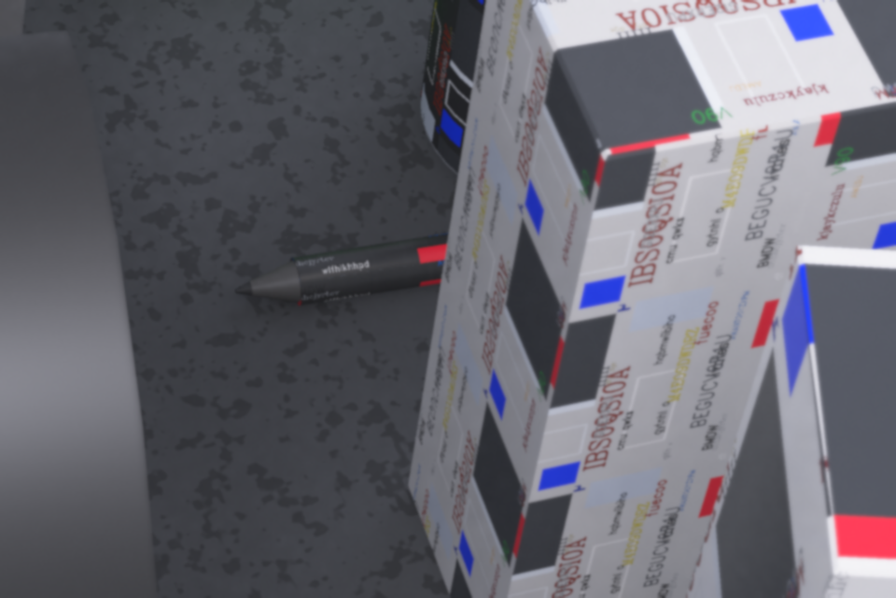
If I'm looking through this camera, how far away is point (33, 567)?
(A) 0.297 m
(B) 0.708 m
(C) 0.458 m
(A)
In this image, which is closer: point (698, 397) or point (129, 560)?
(A) point (698, 397)
(B) point (129, 560)
(B)
please estimate depth for point (888, 197)
(A) 0.562 m
(B) 0.193 m
(C) 0.329 m
(D) 0.113 m
(A)
How far are point (887, 199) and point (847, 24) from each other?
(A) 0.038 m
(B) 0.024 m
(C) 0.016 m
(D) 0.010 m
(A)
